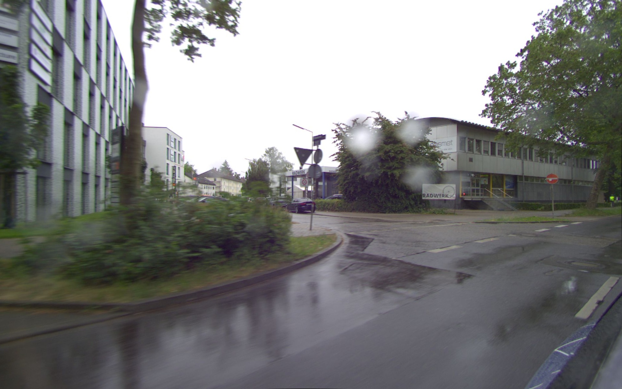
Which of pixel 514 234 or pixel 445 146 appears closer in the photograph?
pixel 514 234

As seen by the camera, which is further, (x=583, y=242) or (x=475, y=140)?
(x=475, y=140)

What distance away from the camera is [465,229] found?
43.9ft

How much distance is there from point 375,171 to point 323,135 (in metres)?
13.7

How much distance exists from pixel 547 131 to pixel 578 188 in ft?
115

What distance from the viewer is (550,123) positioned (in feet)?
75.6

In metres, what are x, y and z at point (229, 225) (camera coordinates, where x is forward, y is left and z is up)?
(6.55, 1.58, -0.67)

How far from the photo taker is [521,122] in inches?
1004

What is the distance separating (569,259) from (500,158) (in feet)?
112

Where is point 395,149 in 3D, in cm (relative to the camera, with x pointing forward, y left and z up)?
(2621, -724, 319)

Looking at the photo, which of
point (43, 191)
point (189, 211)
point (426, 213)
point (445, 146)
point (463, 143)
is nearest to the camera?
point (189, 211)

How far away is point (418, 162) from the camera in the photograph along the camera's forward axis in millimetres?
27096

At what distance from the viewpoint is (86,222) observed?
6.41 meters

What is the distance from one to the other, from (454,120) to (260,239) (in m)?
31.6

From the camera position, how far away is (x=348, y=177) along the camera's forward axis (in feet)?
92.7

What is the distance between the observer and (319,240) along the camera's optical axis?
29.3 feet

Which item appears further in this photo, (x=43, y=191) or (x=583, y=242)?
(x=43, y=191)

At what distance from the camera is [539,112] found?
2742 cm

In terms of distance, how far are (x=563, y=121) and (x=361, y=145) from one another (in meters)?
14.2

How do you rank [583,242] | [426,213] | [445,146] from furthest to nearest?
1. [445,146]
2. [426,213]
3. [583,242]

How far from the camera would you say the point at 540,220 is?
18081mm

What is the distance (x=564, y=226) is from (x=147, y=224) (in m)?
18.1

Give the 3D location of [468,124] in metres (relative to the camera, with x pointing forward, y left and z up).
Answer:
(33.58, -16.87, 6.65)
